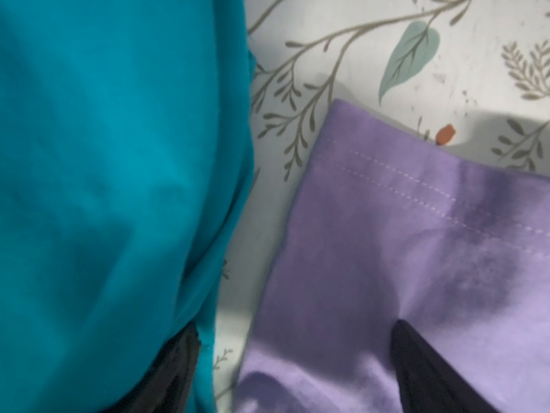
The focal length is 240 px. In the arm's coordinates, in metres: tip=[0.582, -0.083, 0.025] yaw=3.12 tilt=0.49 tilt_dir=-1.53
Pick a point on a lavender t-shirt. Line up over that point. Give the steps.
Lavender t-shirt: at (451, 280)
Going straight down, the gripper lands at: (291, 331)
Error right in the image ≈ 0.064 m
Error up in the image ≈ 0.019 m
Image right, in the arm's axes = (cos(yaw), sin(yaw)) = (cos(3.12), sin(3.12)) = (-1.000, 0.022)
Image up, in the arm's axes = (-sin(yaw), cos(yaw)) = (-0.022, -1.000)
Move = error right × image right + error up × image up = 0.064 × (-1.000, 0.022) + 0.019 × (-0.022, -1.000) = (-0.064, -0.018) m
Goal = tip + move = (0.582, -0.083) + (-0.064, -0.018) = (0.518, -0.101) m
Distance to move = √((-0.064)² + (-0.018)²) = 0.066 m
Lined up before moving (within 0.02 m)? 0.066 ≥ 0.02, so no
